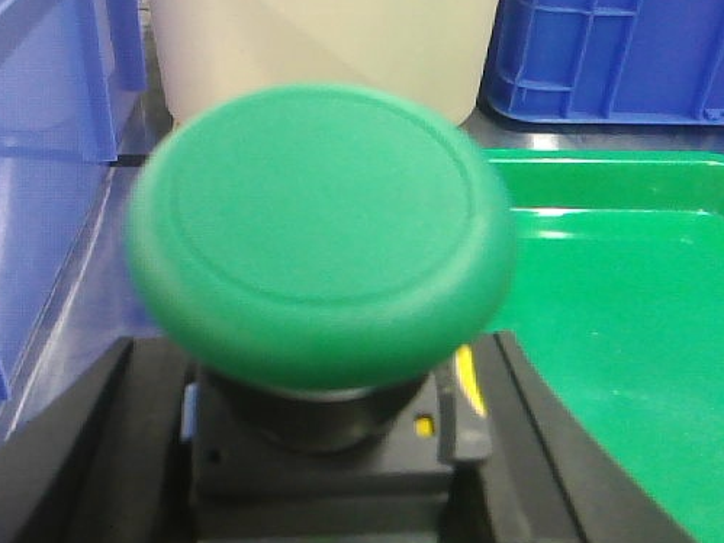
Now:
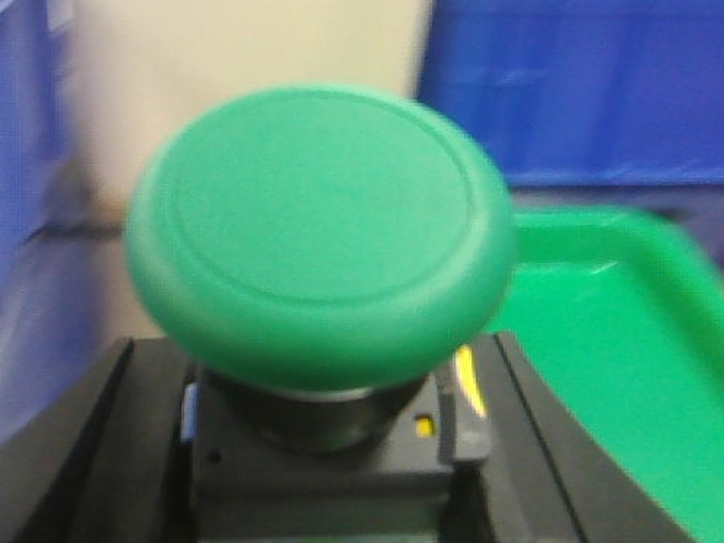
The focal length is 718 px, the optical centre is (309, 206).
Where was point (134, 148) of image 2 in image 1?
[209, 80]
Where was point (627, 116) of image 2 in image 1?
out of view
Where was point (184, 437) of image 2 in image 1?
on the gripper
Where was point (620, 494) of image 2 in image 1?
on the gripper
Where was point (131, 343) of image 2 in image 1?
on the gripper
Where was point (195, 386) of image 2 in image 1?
on the gripper
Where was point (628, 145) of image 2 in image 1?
out of view
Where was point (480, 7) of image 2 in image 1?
out of view
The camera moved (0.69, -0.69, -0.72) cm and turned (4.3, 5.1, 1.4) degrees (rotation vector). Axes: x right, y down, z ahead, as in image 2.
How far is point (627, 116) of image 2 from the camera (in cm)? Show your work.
Match in image 1: out of view, so can't triangulate
Estimated depth ≈ 53.5 cm
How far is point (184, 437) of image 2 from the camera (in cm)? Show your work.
Match in image 1: it moves with the camera, so can't triangulate
Estimated depth ≈ 9.2 cm
